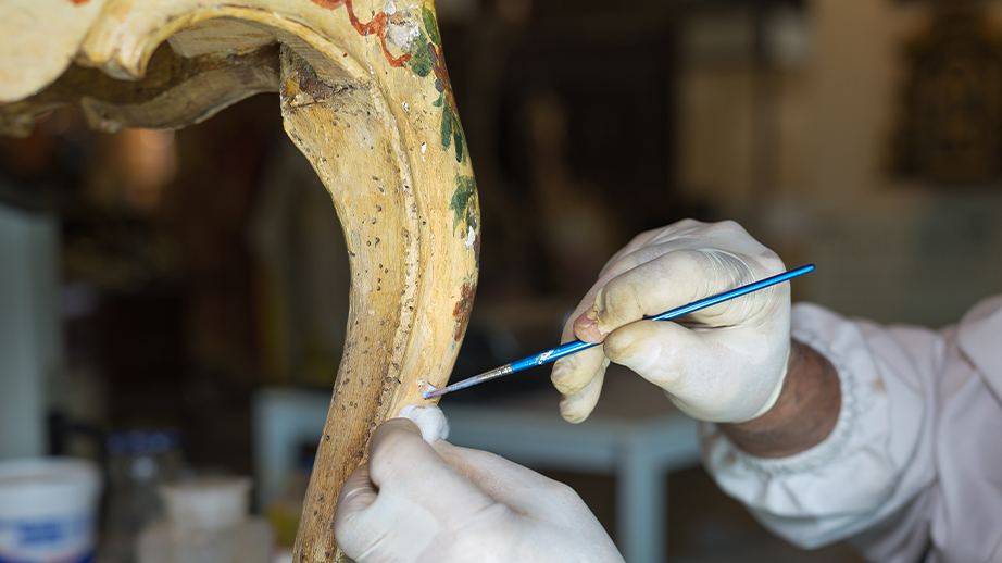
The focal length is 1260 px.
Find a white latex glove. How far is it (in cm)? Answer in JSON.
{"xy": [692, 343], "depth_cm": 54.1}
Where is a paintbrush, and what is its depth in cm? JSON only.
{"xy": [584, 346], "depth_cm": 52.0}
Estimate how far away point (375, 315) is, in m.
0.507
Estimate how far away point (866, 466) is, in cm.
66.9
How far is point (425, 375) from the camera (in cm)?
50.0
